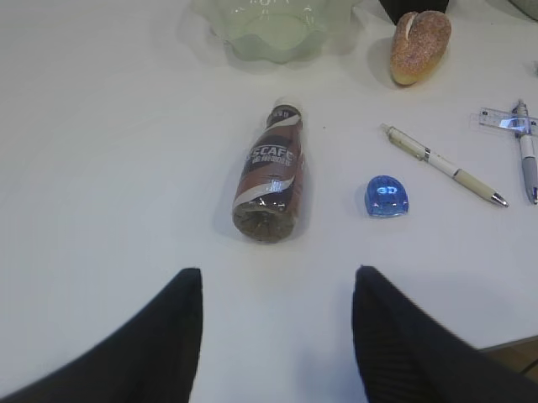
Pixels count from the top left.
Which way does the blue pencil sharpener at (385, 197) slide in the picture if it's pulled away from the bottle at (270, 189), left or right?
Right

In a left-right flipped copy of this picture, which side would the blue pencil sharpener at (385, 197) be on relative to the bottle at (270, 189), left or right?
Left

